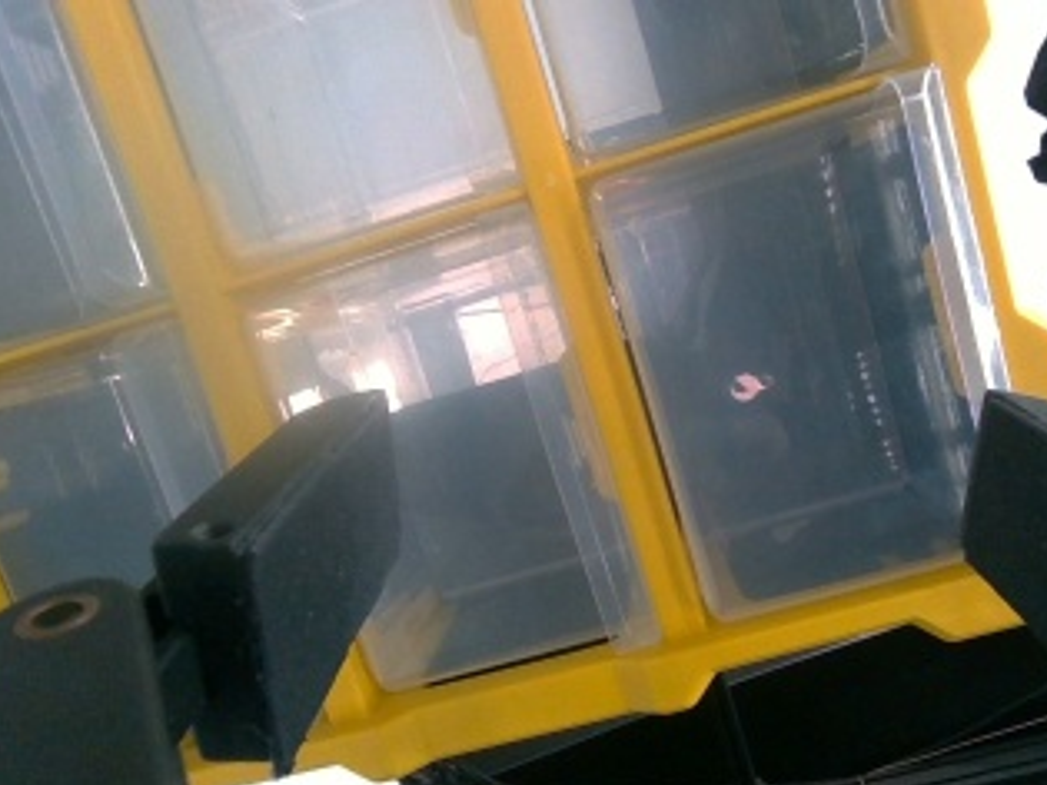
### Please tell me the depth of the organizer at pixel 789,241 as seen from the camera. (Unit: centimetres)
roughly 17.3 centimeters

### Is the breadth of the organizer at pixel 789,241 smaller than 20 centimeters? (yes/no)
yes

